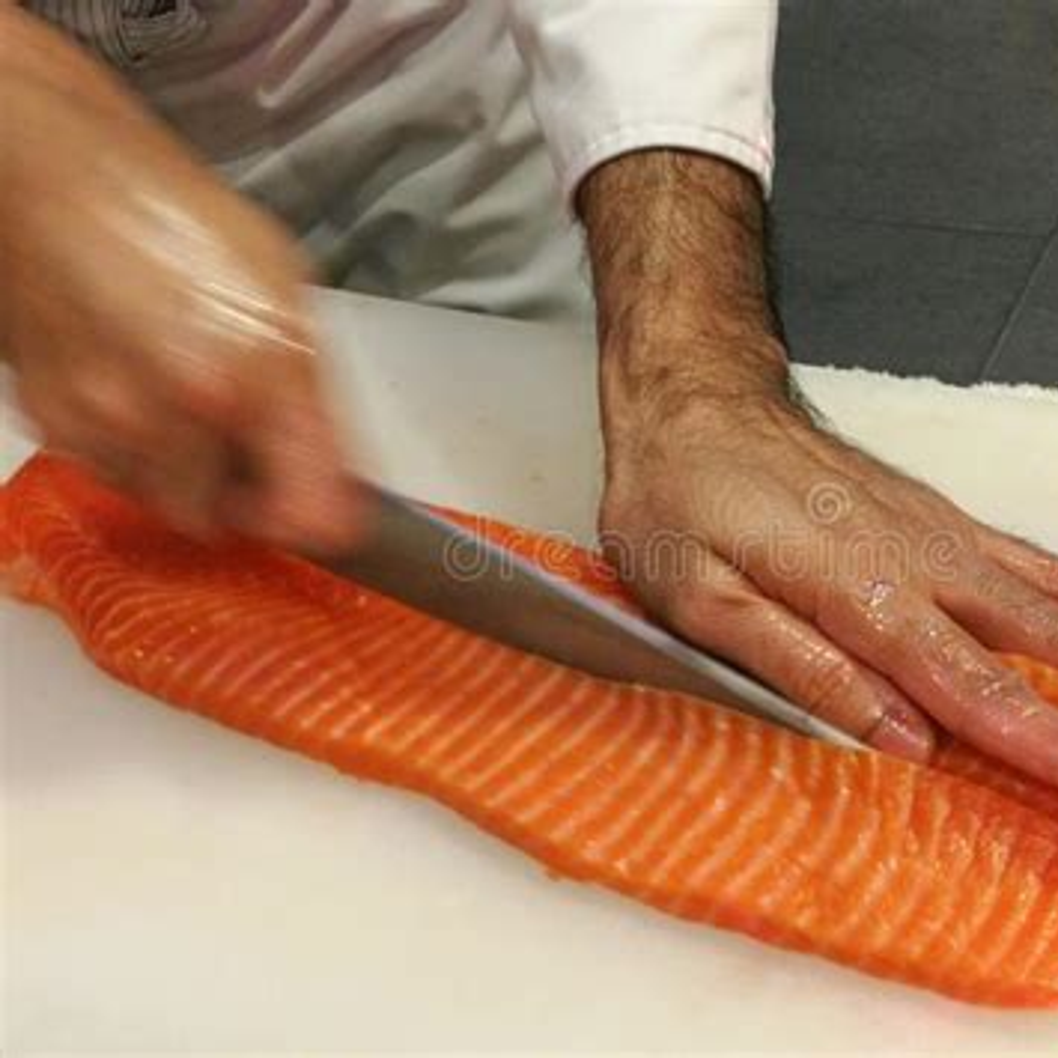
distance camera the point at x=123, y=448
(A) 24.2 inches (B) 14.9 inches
(A)
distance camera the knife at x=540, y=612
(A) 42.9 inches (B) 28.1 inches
(B)
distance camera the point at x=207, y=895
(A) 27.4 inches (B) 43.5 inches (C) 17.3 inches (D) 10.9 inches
(A)
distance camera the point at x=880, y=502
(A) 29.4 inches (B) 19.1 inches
(A)
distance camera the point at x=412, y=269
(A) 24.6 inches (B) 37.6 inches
(B)
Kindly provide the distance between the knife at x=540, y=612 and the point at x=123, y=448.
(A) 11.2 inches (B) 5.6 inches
(B)
